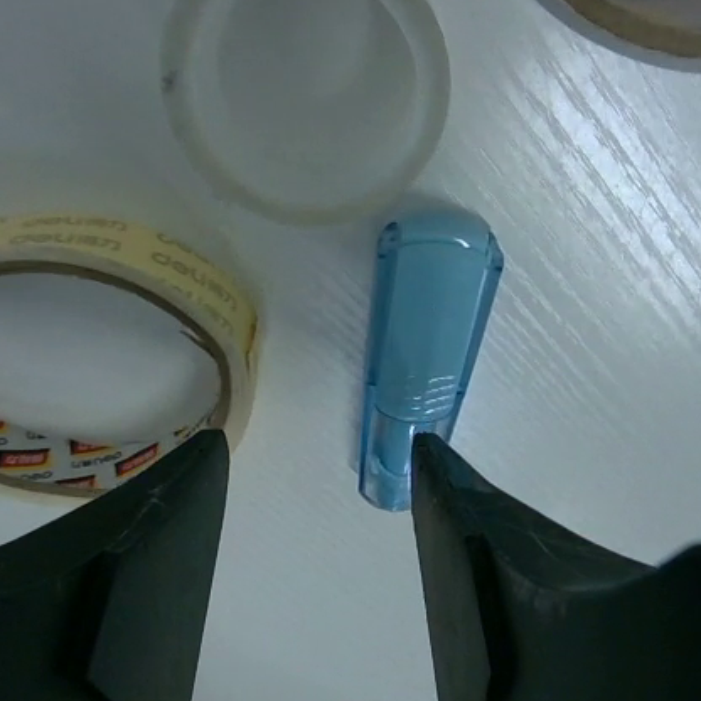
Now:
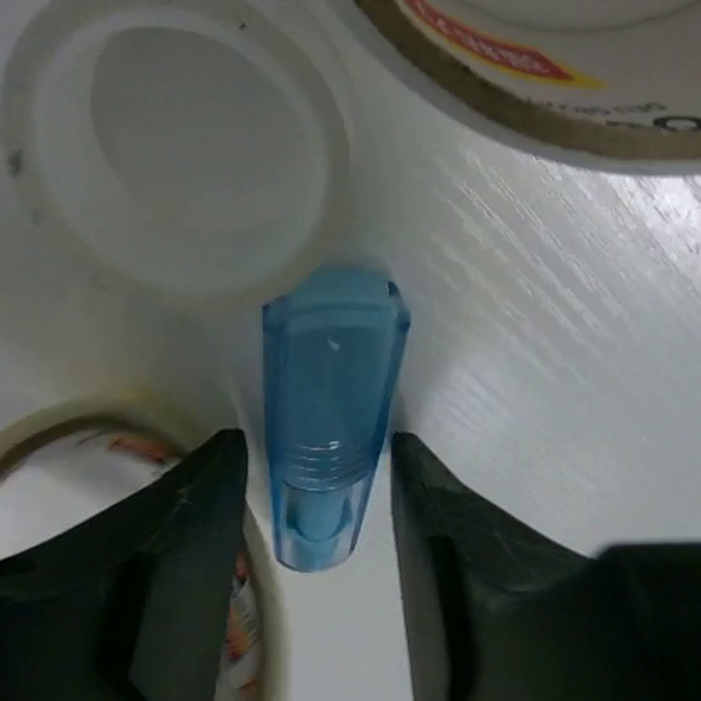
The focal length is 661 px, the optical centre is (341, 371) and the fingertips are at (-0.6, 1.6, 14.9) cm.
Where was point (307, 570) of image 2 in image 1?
[386, 507]
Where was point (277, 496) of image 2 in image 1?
[367, 421]
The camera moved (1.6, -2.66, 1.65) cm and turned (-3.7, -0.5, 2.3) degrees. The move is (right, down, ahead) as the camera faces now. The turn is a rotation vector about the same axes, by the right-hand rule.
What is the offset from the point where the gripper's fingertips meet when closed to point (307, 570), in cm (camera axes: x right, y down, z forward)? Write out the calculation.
In image 1: (386, 507)
Lens distortion: small
With the camera's turn undone = (386, 507) rotated by (3.7, 0.5, -2.3) degrees = (396, 461)
Parallax in y = 461 - 570 = -109 px
Pixels from centre = 461 - 371 = 90 px
Depth = (focal length * move down - pixels from centre * move ahead) / parallax = (661 * (-2.66) - 90 * 1.65) / (-109) = (-1758.26 - 148.5) / (-109) = -1906.76 / (-109) = 17.5 cm
Right of the camera = (x - centre x) * depth / focal length = (307 - 341) * 17.5 / 661 = -0.9 cm
Down from the camera = (y - centre y) * depth / focal length = (570 - 371) * 17.5 / 661 = 5.3 cm
Offset = (right, down, depth) - fingertips = (-0.9, 5.3, 17.5) - (-0.6, 1.6, 14.9) = (-0.3, 3.7, 2.6) cm
If I closed now, would that point be between the fingertips? no
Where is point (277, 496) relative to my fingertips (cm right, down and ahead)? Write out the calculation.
In image 1: (367, 421)
Lens distortion: small
With the camera's turn undone = (367, 421) rotated by (3.7, 0.5, -2.3) degrees = (374, 377)
Parallax in y = 377 - 496 = -119 px
Pixels from centre = 377 - 371 = 6 px
Depth = (focal length * move down - pixels from centre * move ahead) / parallax = (661 * (-2.66) - 6 * 1.65) / (-119) = (-1758.26 - 9.9) / (-119) = -1768.16 / (-119) = 14.9 cm
Right of the camera = (x - centre x) * depth / focal length = (277 - 341) * 14.9 / 661 = -1.4 cm
Down from the camera = (y - centre y) * depth / focal length = (496 - 371) * 14.9 / 661 = 2.8 cm
Offset = (right, down, depth) - fingertips = (-1.4, 2.8, 14.9) - (-0.6, 1.6, 14.9) = (-0.8, 1.2, 0.0) cm
If I closed now, would that point be between the fingertips? yes
